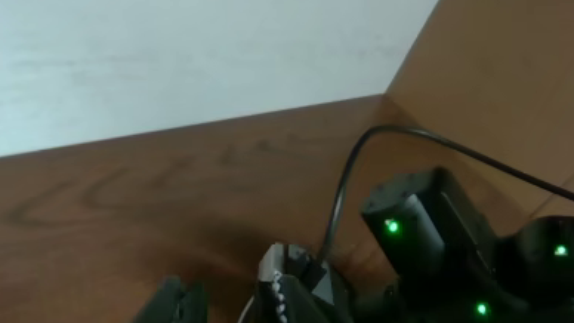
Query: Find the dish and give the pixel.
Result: I don't see any dish in this image.
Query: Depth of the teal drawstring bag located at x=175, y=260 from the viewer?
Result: I don't see any teal drawstring bag in this image.
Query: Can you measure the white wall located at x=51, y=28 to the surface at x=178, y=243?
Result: Roughly 30 cm
